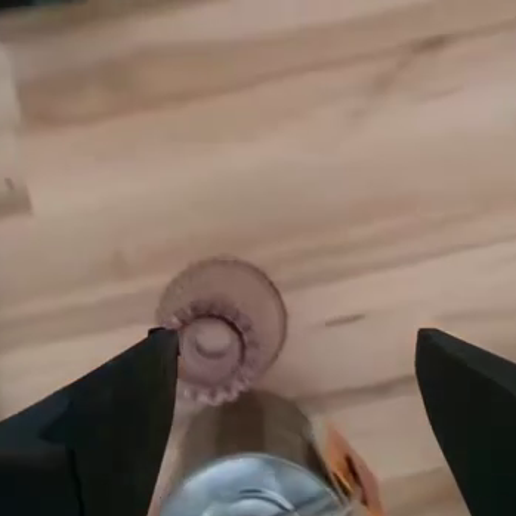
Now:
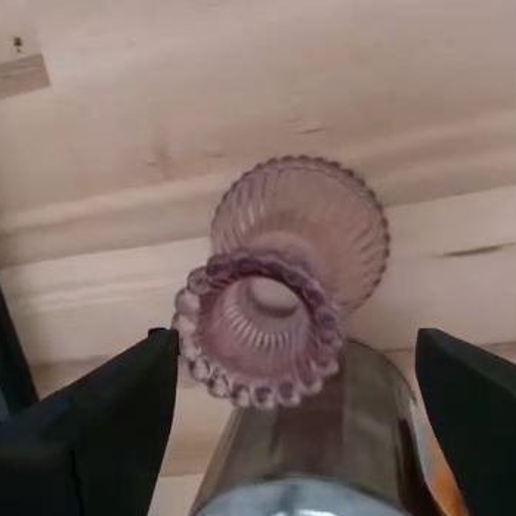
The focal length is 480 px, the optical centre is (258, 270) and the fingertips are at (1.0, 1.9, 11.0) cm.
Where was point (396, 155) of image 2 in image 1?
[289, 256]
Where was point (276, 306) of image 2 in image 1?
[212, 350]
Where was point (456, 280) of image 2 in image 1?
[335, 342]
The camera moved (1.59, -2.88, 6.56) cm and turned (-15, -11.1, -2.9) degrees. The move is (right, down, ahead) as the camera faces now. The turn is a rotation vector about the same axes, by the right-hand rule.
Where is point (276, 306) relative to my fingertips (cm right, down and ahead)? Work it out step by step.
Match in image 1: (212, 350)
Lens distortion: small
Corrected for the turn = (212, 350) rotated by (15, 11.1, 2.9) degrees = (305, 223)
Parallax in y = 223 - 306 = -83 px
Pixels from centre = 223 - 270 = -47 px
Depth = (focal length * move down - pixels from centre * move ahead) / parallax = (480 * (-2.88) - (-47) * 6.56) / (-83) = (-1382.4 - (-308.32)) / (-83) = -1074.08 / (-83) = 12.9 cm
Right of the camera = (x - centre x) * depth / focal length = (276 - 258) * 12.9 / 480 = 0.5 cm
Down from the camera = (y - centre y) * depth / focal length = (306 - 270) * 12.9 / 480 = 1.0 cm
Offset = (right, down, depth) - fingertips = (0.5, 1.0, 12.9) - (1.0, 1.9, 11.0) = (-0.5, -0.9, 1.9) cm
Is that point where the fingertips would close? no
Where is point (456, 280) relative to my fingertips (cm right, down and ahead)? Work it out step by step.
Match in image 1: (335, 342)
Lens distortion: small
Corrected for the turn = (335, 342) rotated by (15, 11.1, 2.9) degrees = (434, 222)
Parallax in y = 222 - 280 = -58 px
Pixels from centre = 222 - 270 = -48 px
Depth = (focal length * move down - pixels from centre * move ahead) / parallax = (480 * (-2.88) - (-48) * 6.56) / (-58) = (-1382.4 - (-314.88)) / (-58) = -1067.52 / (-58) = 18.4 cm
Right of the camera = (x - centre x) * depth / focal length = (456 - 258) * 18.4 / 480 = 7.6 cm
Down from the camera = (y - centre y) * depth / focal length = (280 - 270) * 18.4 / 480 = 0.4 cm
Offset = (right, down, depth) - fingertips = (7.6, 0.4, 18.4) - (1.0, 1.9, 11.0) = (6.6, -1.5, 7.4) cm
Is that point where the fingertips would close? no
